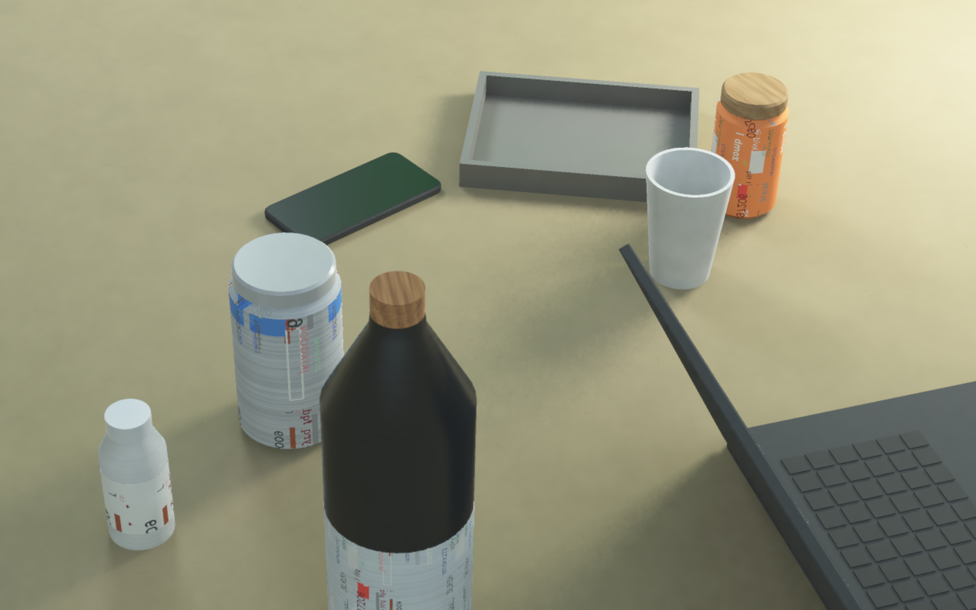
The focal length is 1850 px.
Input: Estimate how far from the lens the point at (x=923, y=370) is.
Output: Seen from the camera, the point at (x=923, y=370) lies at a depth of 4.7 feet.
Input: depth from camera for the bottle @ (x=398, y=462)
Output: The range from the camera to the bottle @ (x=398, y=462) is 3.3 feet.
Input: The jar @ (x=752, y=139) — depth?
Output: In this image, the depth of the jar @ (x=752, y=139) is roughly 5.0 feet.
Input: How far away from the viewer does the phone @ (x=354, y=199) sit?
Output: From the viewpoint of this photo, the phone @ (x=354, y=199) is 5.2 feet away.
